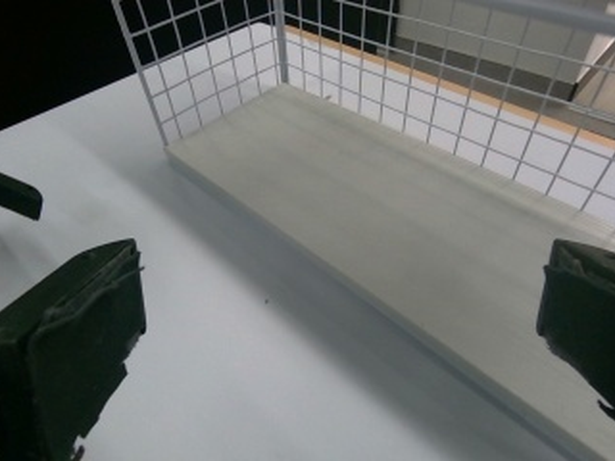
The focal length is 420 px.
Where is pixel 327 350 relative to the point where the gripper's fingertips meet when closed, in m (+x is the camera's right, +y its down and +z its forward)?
(0.004, 0.066, 0.140)

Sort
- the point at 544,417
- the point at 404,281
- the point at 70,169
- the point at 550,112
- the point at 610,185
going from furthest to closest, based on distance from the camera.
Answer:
the point at 550,112
the point at 70,169
the point at 610,185
the point at 404,281
the point at 544,417

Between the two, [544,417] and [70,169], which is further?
[70,169]

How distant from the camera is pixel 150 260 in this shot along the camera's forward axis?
30.9 centimetres

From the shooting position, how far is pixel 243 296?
282 mm

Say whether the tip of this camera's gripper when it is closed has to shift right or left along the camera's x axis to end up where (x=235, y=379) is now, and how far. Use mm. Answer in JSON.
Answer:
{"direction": "left", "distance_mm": 50}

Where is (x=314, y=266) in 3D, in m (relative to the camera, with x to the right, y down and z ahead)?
(0.005, 0.025, 0.295)

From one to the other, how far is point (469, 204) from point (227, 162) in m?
0.197

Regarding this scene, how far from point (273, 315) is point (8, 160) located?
330mm

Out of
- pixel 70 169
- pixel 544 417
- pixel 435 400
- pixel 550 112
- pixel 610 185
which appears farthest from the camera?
pixel 550 112

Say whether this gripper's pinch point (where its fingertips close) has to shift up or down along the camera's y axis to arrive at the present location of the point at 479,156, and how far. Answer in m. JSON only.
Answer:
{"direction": "up", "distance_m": 0.070}

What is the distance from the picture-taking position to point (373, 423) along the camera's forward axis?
22.3 centimetres

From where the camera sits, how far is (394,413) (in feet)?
0.739

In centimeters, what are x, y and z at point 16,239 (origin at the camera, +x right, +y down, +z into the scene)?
(-23.4, 0.7, 33.1)

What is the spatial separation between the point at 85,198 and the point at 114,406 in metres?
0.196

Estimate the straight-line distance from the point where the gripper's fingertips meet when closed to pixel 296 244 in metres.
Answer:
0.182

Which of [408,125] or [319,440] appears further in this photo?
[408,125]

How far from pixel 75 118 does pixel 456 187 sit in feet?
1.318

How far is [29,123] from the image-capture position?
17.84 inches

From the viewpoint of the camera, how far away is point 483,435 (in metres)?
0.215

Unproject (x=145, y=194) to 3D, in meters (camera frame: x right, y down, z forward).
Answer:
(-0.140, -0.031, 0.357)

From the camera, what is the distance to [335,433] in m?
0.221

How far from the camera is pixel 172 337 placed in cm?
26.5

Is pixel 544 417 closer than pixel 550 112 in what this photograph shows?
Yes

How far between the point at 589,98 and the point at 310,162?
64.00 inches

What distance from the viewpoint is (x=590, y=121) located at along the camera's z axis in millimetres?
1465

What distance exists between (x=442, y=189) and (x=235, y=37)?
39.0 cm
